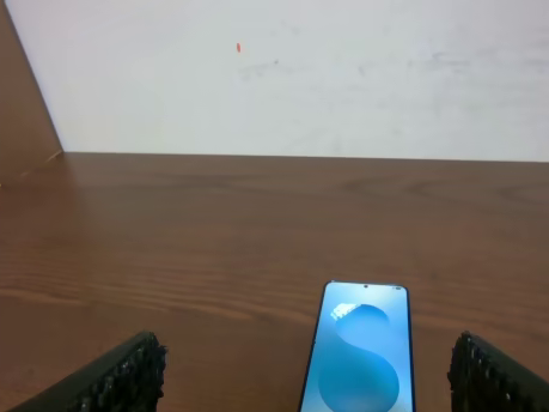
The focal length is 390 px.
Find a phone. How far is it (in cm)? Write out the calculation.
Pixel: (359, 376)
Edges: (310, 356), (412, 356)
Size in pixels = 412 - 310 = 102 px
Physical size ≈ 7.4 cm
Depth = focal length · physical size / size in pixels = 390 · 7.4 / 102 = 28.3 cm
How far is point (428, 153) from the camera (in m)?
0.597
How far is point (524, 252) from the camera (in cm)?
39.4
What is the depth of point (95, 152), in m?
0.677
